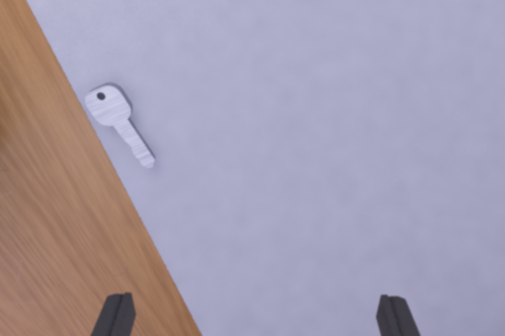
Is the key at (119, 118) on the gripper's right or left side? left
Where does pixel (81, 178) sit laterally compared with the fingertips in inches? 3.5 inches left
From the jaws, how far left or right is pixel (76, 201) in inches? 3.8 inches left
